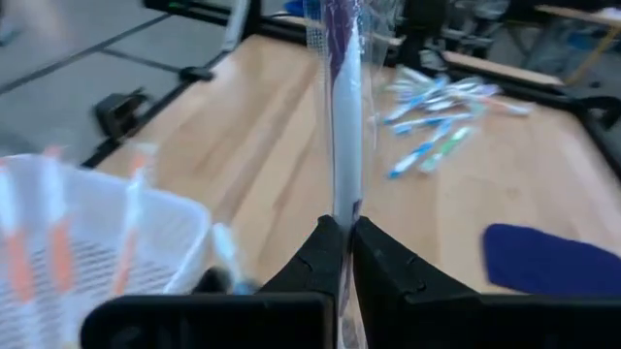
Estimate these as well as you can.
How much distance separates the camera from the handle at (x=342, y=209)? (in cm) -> about 9.7 cm
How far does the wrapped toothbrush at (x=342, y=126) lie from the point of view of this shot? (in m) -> about 0.089 m
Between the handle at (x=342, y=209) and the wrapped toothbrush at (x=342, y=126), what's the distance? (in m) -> about 0.026 m
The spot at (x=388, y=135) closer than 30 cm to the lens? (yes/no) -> no
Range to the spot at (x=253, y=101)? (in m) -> about 0.525 m
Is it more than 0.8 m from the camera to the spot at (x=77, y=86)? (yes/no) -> yes
